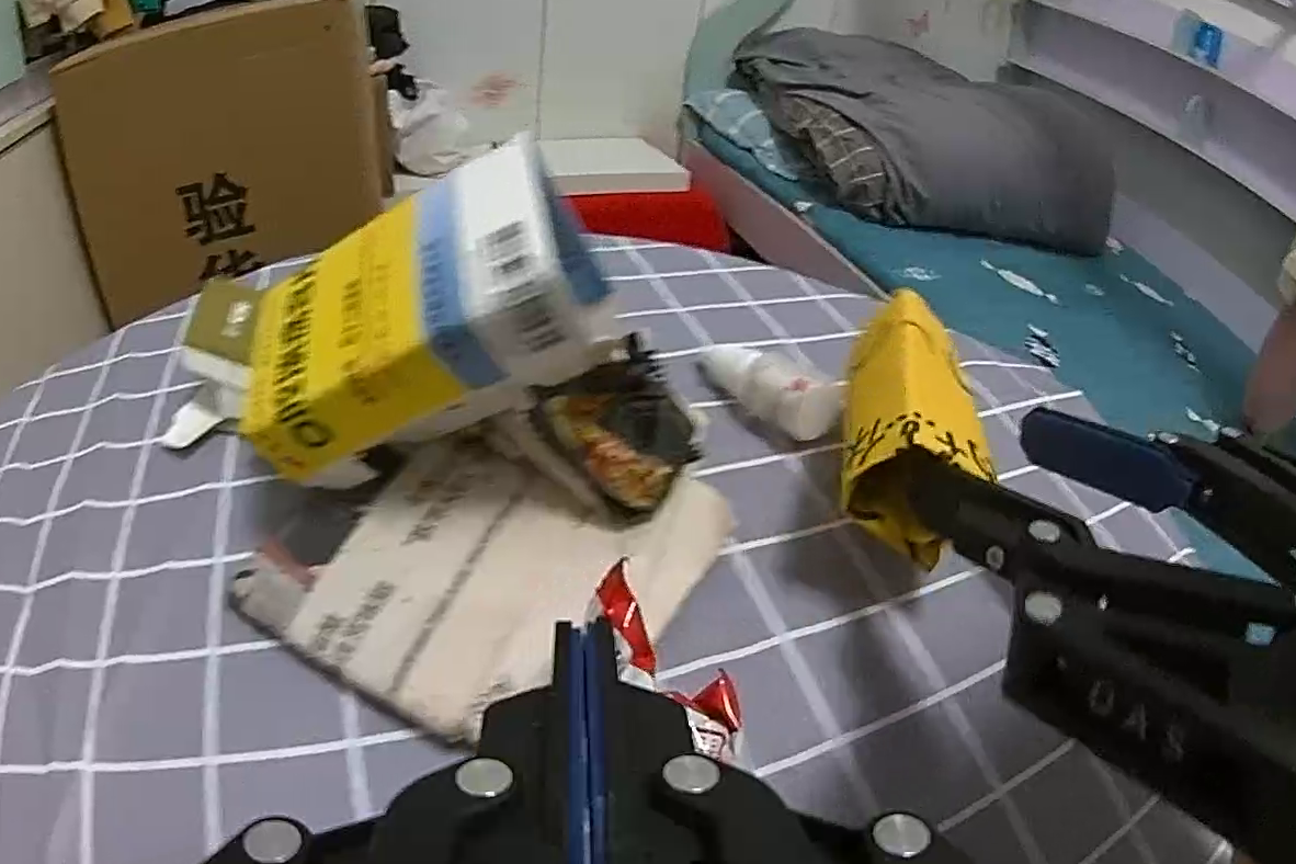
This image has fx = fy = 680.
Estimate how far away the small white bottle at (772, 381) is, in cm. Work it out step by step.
True size: about 2.6 cm
Endpoints: (755, 419), (784, 355)
Apparent size = sqrt((784 - 755)^2 + (419 - 355)^2) = 70 px
Depth = focal length * true size / apparent size = 680 * 2.6 / 70 = 25.3 cm
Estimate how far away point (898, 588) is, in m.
0.190
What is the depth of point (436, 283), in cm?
15.2
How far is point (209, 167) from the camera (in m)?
0.759
